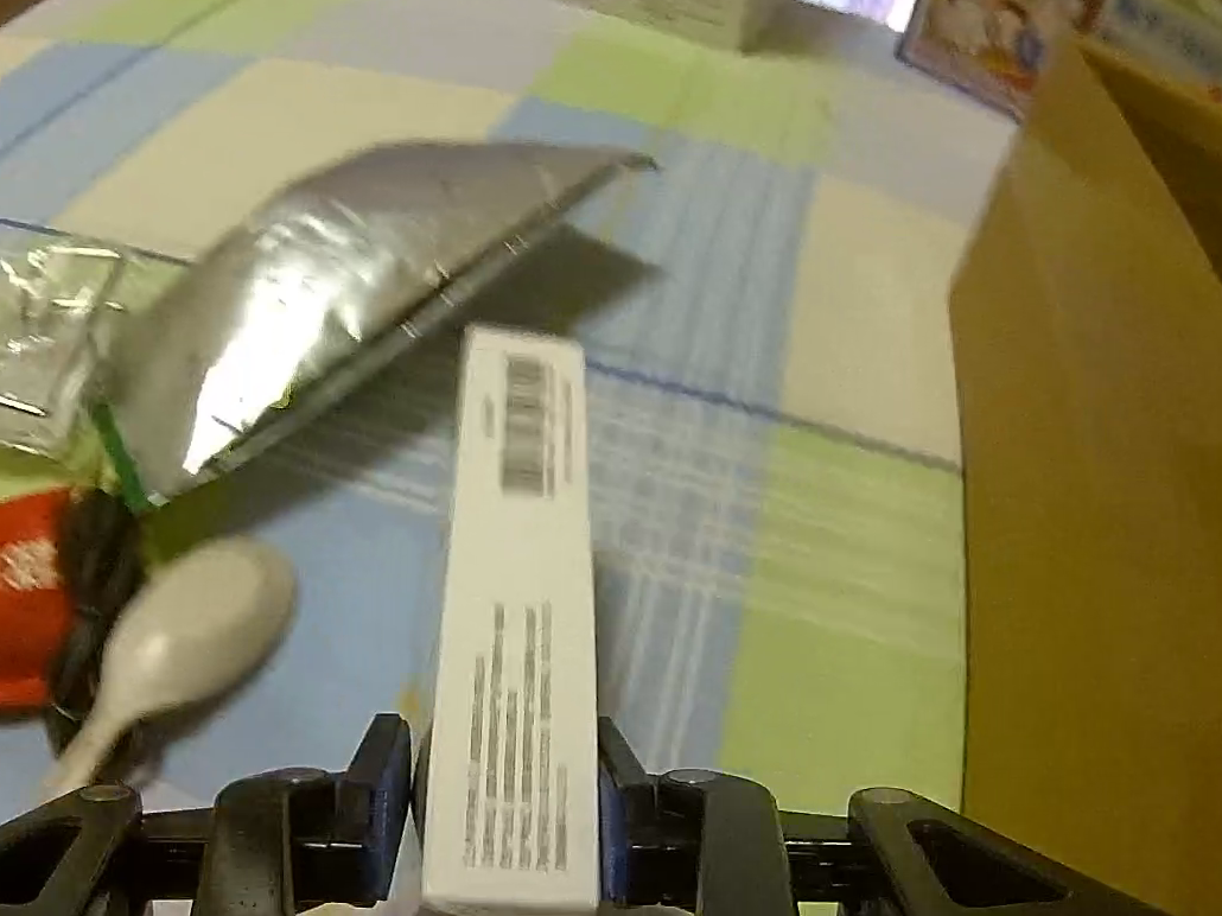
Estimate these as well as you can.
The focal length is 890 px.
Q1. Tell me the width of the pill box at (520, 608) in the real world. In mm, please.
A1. 22mm, roughly.

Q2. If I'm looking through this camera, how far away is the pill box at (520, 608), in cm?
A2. It's 12.7cm away.

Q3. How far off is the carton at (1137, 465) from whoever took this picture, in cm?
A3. It's roughly 14.6cm from the lens.

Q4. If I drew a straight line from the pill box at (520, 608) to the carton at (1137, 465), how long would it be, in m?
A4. Close to 0.131m.

